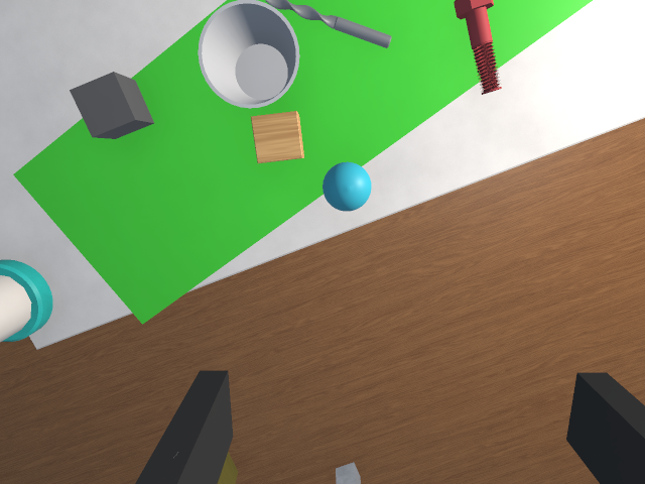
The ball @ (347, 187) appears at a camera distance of thirty-nine centimetres.
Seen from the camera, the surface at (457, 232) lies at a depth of one hundred thirty-eight centimetres.
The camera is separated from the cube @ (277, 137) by thirty-nine centimetres.
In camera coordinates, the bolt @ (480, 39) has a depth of thirty-nine centimetres.
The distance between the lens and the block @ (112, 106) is thirty-eight centimetres.
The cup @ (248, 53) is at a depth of forty-one centimetres.
